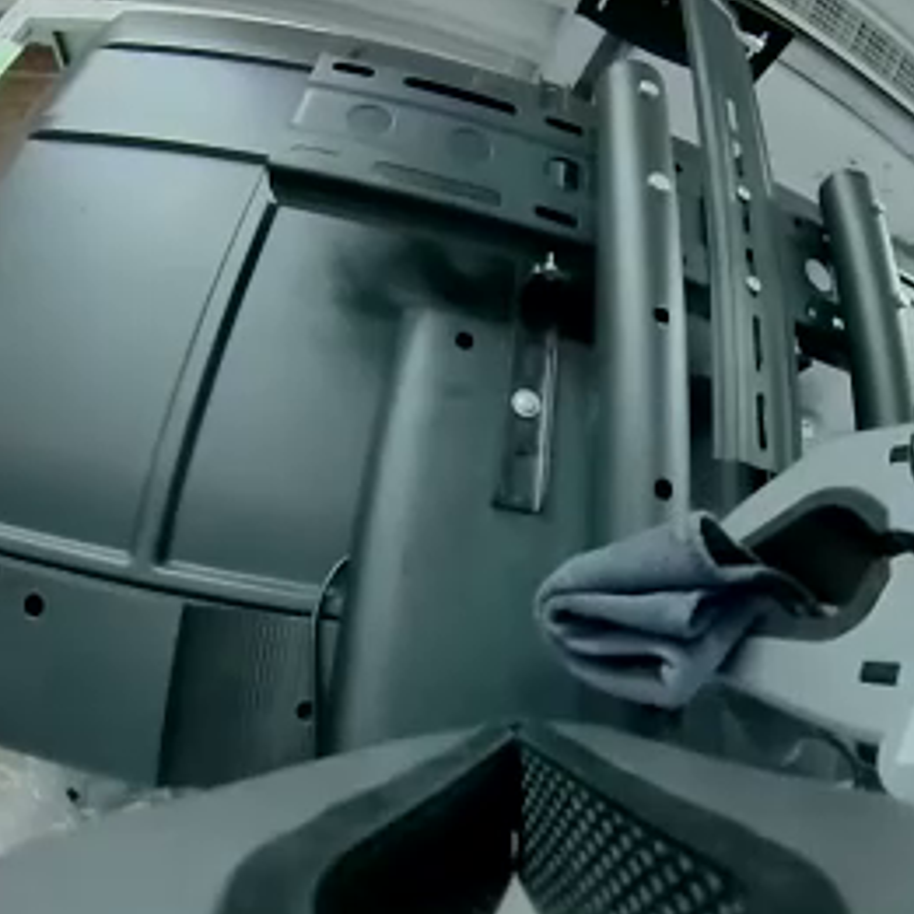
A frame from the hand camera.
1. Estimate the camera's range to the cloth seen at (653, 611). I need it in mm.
150
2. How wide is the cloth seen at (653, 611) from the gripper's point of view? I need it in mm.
48
